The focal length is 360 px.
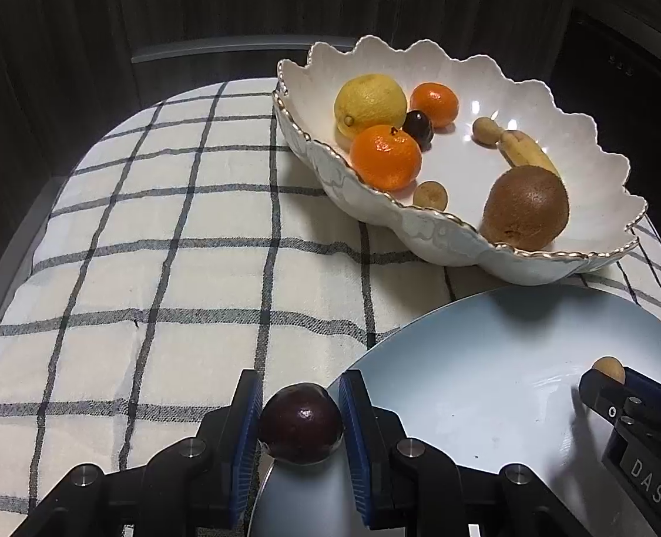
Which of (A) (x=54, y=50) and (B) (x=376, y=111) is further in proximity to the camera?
(A) (x=54, y=50)

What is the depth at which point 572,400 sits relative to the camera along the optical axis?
0.159 metres

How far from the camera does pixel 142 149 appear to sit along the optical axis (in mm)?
273

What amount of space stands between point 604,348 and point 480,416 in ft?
0.360

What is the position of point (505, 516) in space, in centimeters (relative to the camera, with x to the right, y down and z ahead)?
(3.7, 4.9, 5.5)

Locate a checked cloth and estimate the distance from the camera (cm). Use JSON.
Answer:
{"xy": [164, 272], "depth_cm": 19.4}

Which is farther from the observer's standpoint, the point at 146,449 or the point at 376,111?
the point at 376,111

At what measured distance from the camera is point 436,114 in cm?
29.0

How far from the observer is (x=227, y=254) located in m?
0.207

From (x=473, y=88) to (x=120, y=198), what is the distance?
13.40 inches

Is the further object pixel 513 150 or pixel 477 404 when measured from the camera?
pixel 513 150

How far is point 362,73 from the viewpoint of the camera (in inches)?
11.83

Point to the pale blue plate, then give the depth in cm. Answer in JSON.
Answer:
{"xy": [480, 359], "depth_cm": 16.8}

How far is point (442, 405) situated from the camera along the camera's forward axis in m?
0.154

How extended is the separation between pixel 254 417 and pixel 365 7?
794 mm

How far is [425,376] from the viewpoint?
157 mm

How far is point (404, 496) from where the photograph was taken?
0.208ft

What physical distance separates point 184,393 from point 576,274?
0.883 feet

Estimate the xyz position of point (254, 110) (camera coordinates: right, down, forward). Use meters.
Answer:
(-0.072, -0.155, 0.323)

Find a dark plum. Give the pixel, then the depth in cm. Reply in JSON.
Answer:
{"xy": [301, 429], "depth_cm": 9.6}
